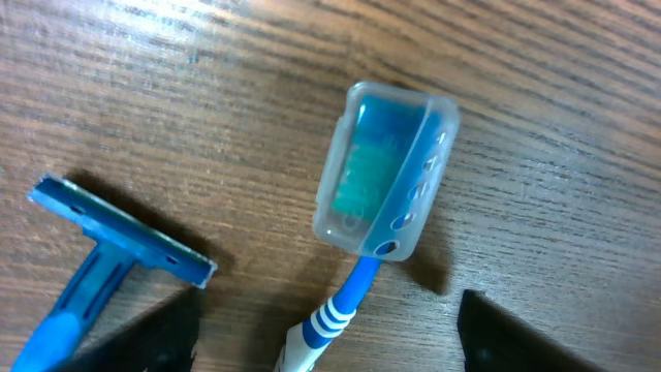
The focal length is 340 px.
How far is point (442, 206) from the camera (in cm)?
8.8
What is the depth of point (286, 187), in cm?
8.3
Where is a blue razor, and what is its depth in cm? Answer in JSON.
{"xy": [131, 244], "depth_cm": 7.4}
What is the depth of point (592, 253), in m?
0.098
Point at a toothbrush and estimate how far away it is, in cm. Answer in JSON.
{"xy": [398, 123], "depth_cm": 6.5}
